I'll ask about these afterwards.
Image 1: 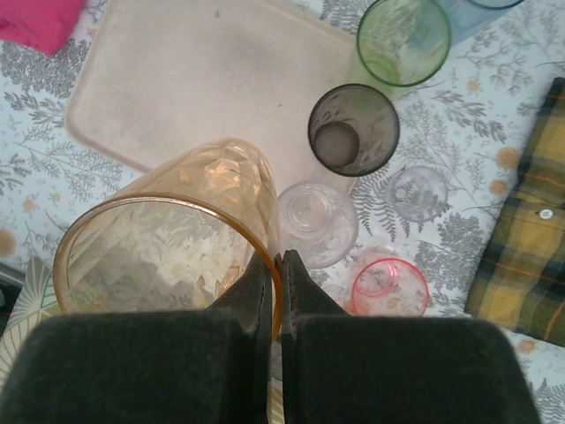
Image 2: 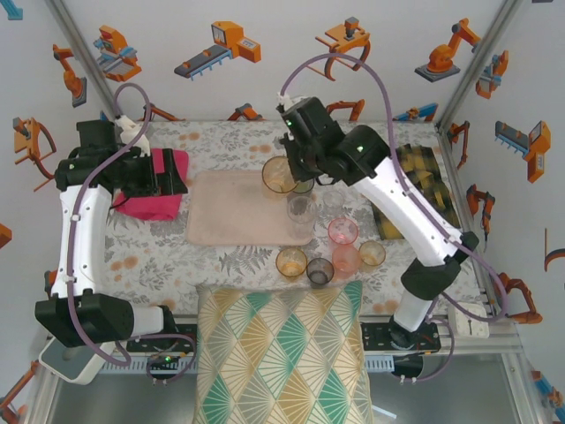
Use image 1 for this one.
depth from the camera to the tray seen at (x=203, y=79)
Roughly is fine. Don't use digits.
Forty-five centimetres.
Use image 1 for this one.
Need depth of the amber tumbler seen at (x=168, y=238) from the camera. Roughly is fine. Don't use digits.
Eighteen centimetres.
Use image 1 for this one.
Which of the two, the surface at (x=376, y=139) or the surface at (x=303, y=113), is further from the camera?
The surface at (x=303, y=113).
